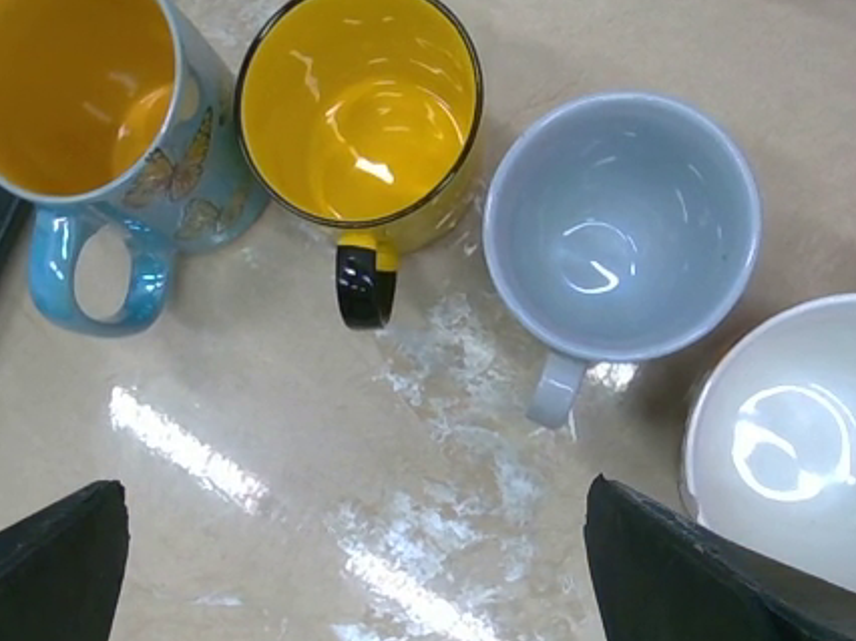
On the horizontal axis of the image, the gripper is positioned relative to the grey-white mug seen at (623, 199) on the left.
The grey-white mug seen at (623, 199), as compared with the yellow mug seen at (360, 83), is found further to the right in the image.
